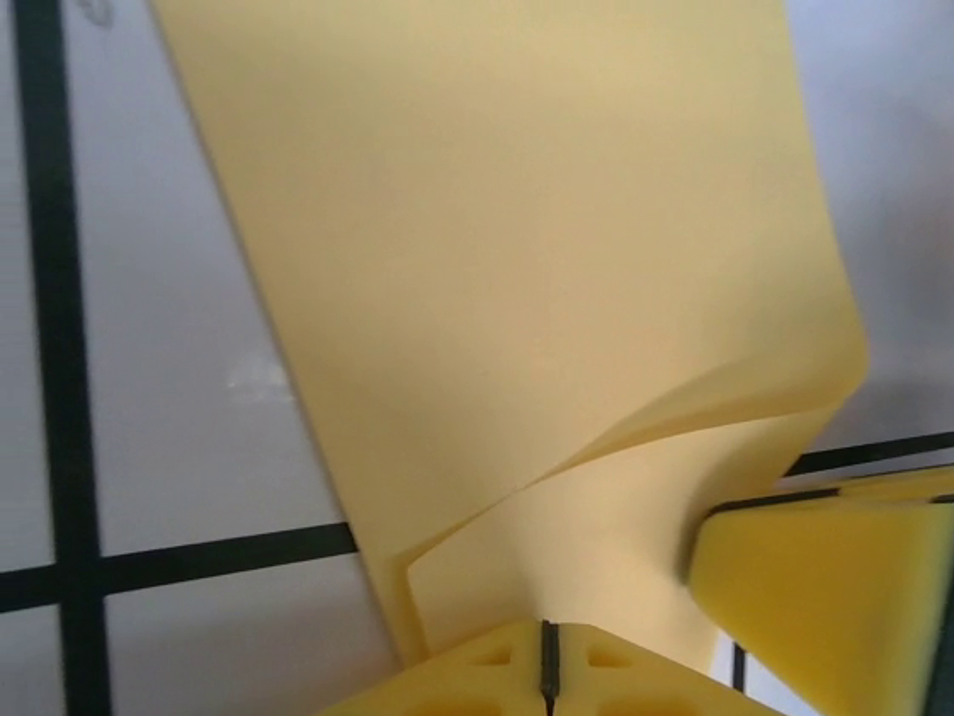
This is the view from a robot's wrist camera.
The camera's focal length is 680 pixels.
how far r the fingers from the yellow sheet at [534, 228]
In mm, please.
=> 59 millimetres
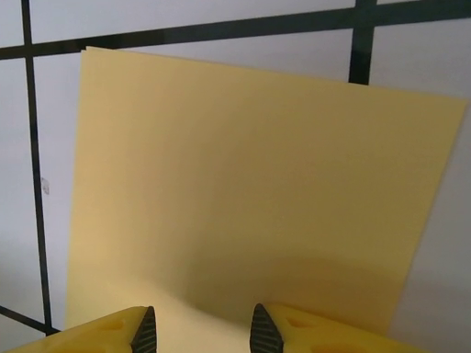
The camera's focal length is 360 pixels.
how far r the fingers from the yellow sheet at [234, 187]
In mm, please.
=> 36 millimetres
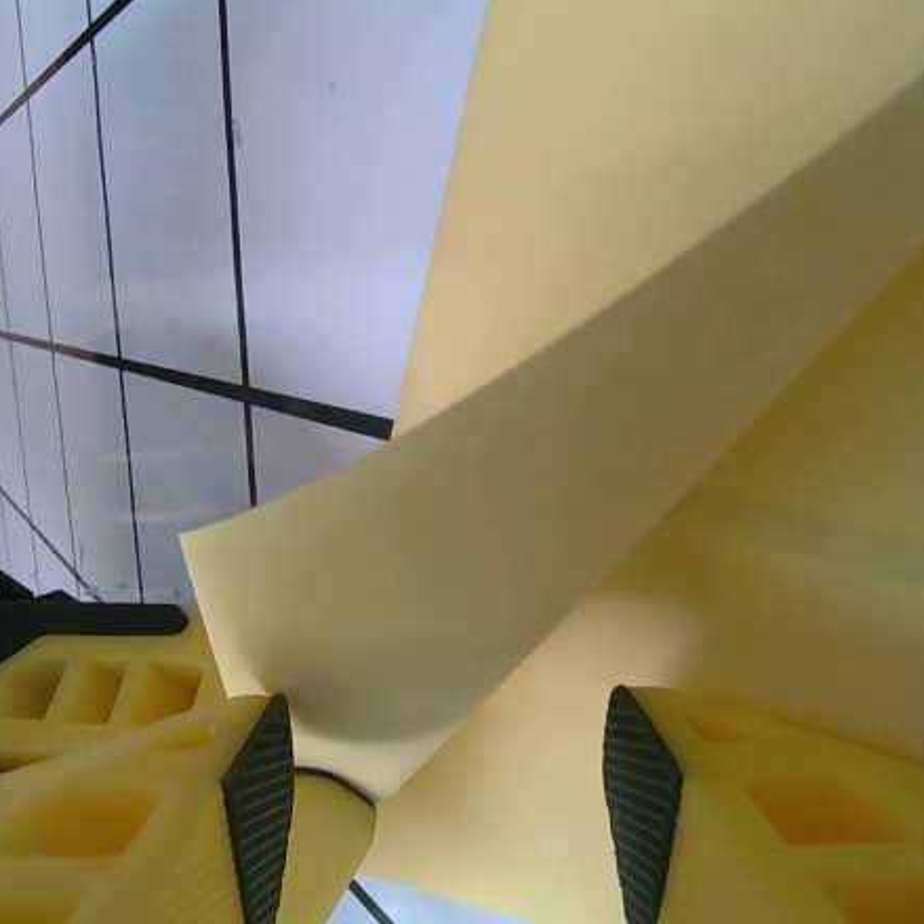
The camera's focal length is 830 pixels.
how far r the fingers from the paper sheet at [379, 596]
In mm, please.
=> 19 millimetres
